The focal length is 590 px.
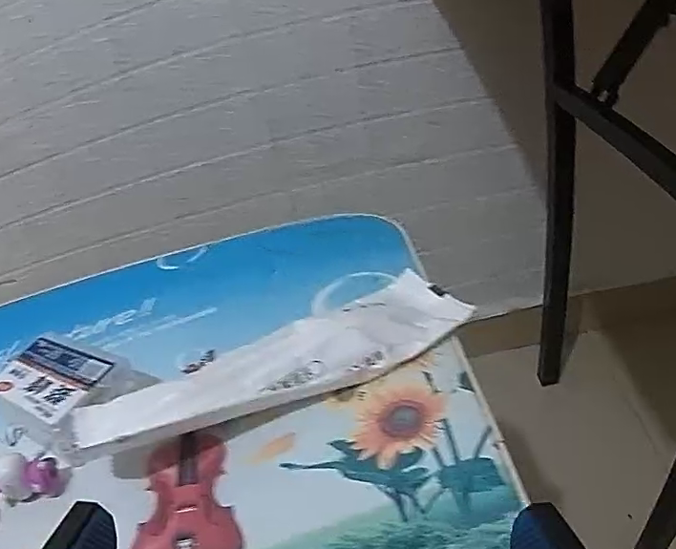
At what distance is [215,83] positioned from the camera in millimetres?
726

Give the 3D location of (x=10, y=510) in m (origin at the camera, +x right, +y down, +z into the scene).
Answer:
(-0.148, 0.103, 0.219)

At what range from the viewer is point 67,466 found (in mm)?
237

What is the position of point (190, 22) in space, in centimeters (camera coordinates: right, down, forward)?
(-18.1, -32.3, 67.6)

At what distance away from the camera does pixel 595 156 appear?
2.736 feet

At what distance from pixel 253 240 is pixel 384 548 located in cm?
24.3

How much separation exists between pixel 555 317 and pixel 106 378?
2.491ft

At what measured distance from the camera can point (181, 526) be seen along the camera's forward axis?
0.202 meters

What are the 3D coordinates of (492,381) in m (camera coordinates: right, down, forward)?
(0.270, 0.182, 0.984)

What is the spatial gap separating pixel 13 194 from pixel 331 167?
467 mm

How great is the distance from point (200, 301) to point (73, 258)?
0.602 m

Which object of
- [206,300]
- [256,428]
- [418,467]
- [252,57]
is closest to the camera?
[418,467]

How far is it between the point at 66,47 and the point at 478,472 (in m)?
0.720

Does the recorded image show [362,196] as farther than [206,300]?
Yes

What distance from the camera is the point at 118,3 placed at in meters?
0.646

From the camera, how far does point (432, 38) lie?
0.720 metres

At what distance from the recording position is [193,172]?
78.9 cm

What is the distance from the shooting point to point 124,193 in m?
0.792

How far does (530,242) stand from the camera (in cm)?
90.8

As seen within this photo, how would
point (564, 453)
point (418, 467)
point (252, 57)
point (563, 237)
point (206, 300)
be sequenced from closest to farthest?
point (418, 467)
point (206, 300)
point (252, 57)
point (563, 237)
point (564, 453)

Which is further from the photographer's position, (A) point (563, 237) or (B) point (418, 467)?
(A) point (563, 237)

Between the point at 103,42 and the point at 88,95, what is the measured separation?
7.7 centimetres

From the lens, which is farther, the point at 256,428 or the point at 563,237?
the point at 563,237
